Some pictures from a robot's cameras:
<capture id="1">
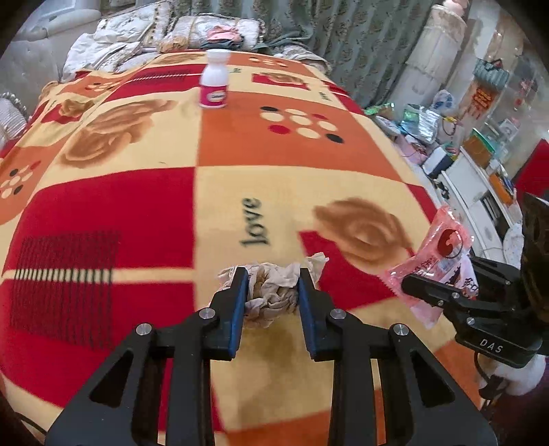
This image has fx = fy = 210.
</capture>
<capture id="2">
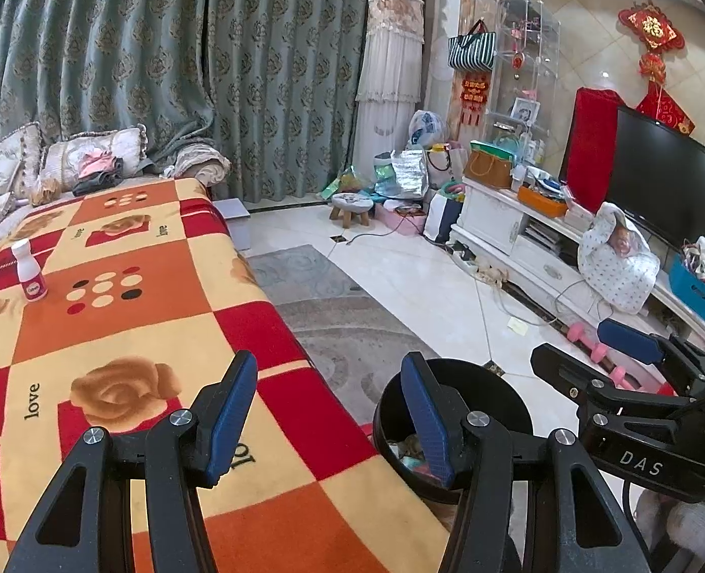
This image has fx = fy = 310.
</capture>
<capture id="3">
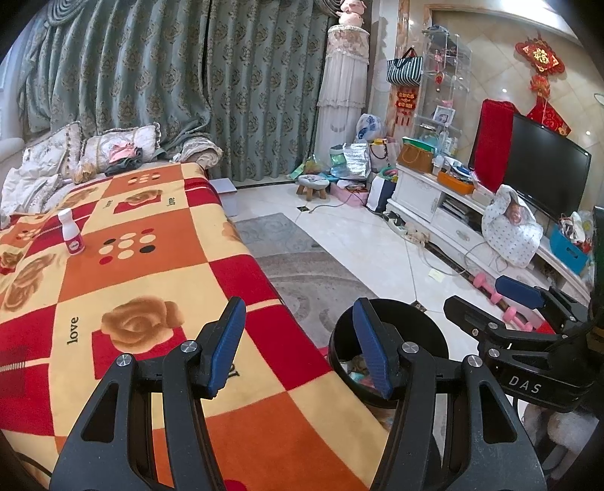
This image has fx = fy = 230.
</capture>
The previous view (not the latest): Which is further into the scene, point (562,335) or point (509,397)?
Point (562,335).
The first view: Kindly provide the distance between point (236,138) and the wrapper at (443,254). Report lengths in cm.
roughly 27.2 cm
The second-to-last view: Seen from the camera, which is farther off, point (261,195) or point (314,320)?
point (261,195)
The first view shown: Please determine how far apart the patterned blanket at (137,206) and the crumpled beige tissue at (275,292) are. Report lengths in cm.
16.1 cm
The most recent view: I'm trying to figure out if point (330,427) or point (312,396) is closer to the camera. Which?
Point (330,427) sits closer.
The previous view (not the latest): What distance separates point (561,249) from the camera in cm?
Depth: 131.0 cm.
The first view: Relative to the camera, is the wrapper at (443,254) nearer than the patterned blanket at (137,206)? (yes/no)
Yes.
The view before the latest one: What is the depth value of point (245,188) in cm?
204.6 cm, roughly.
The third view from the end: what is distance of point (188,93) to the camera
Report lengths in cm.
That's 32.5 cm.
